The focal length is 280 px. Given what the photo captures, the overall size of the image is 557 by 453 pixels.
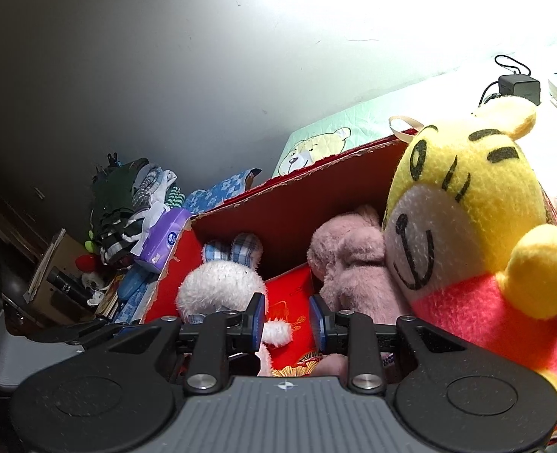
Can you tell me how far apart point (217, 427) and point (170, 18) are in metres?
0.72

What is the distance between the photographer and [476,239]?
9.0cm

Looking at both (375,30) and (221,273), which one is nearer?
(221,273)

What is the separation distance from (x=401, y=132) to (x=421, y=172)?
74 millimetres

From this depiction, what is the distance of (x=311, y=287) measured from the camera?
0.809 ft

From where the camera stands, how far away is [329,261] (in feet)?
0.68

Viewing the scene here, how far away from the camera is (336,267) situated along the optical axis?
0.19 metres

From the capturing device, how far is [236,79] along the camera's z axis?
23.18 inches

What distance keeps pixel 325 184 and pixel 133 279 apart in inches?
23.32

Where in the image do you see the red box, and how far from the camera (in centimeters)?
[286, 212], 25.1 centimeters

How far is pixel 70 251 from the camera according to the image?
96.5 cm

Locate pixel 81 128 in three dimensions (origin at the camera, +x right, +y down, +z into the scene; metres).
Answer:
(-0.718, -0.354, 0.793)

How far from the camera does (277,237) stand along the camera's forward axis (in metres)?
0.28

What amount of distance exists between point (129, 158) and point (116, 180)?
0.22m

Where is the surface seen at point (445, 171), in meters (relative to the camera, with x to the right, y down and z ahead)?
(0.069, -0.023, 0.101)

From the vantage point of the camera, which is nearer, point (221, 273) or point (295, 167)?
point (221, 273)

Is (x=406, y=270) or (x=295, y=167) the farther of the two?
(x=295, y=167)

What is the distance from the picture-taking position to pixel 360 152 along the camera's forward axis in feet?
0.64
